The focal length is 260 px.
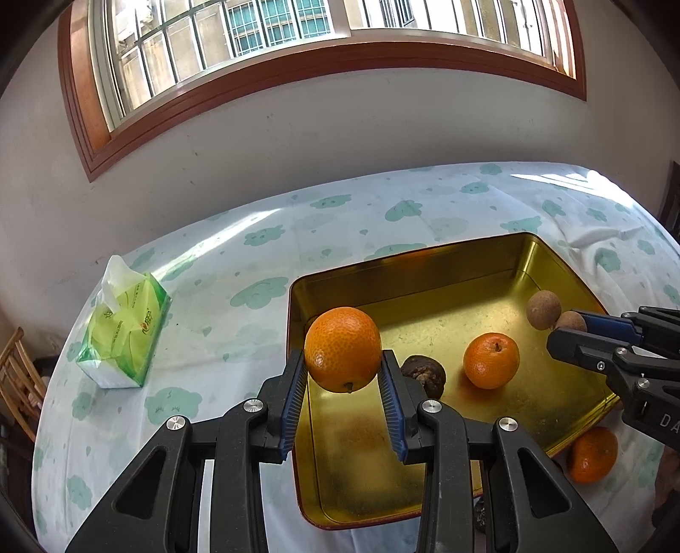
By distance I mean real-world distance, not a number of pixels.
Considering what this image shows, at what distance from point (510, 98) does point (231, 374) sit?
0.81 m

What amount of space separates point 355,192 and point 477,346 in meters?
0.34

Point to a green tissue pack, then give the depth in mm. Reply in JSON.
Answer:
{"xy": [123, 336], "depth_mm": 197}

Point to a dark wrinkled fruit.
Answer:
[425, 374]

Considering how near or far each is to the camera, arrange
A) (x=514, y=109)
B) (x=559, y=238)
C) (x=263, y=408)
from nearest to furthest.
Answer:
(x=263, y=408)
(x=559, y=238)
(x=514, y=109)

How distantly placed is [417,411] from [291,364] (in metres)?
0.05

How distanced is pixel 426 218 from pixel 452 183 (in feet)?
0.48

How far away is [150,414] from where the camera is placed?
0.585 ft

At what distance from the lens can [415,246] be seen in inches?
11.58

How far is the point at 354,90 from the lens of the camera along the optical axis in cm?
44.1

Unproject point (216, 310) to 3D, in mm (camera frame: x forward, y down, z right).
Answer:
(270, 25, -142)

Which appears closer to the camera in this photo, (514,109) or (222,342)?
(222,342)

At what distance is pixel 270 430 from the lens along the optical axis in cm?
7.1

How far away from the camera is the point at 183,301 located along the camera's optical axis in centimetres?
29.2

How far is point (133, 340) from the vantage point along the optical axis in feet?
0.67

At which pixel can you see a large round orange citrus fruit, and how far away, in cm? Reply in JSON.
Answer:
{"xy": [342, 349], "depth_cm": 10.2}

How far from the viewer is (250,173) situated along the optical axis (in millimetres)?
539

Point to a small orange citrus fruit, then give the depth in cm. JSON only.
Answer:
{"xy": [491, 360], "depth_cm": 14.6}

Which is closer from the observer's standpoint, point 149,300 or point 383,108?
point 149,300

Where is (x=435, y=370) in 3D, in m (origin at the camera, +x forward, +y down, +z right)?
(0.160, 0.054, 0.062)

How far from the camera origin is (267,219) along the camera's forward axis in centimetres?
40.6
